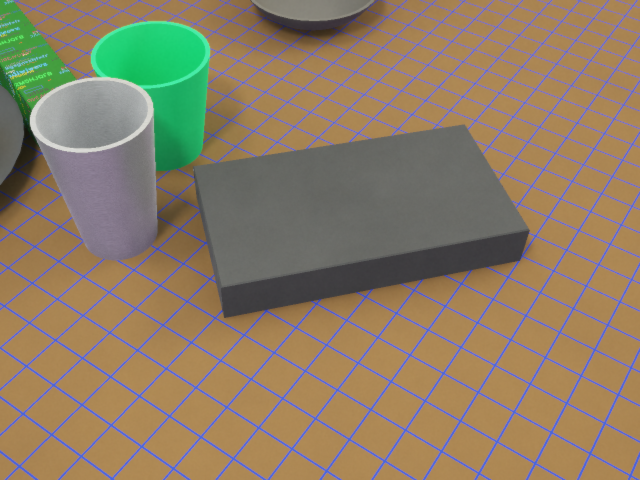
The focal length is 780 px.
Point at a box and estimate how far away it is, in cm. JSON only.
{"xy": [353, 218], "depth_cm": 49.0}
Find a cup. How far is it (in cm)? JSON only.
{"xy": [105, 174], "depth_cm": 43.8}
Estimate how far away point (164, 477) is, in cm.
40.2
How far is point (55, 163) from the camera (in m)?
0.436
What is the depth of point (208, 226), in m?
0.482
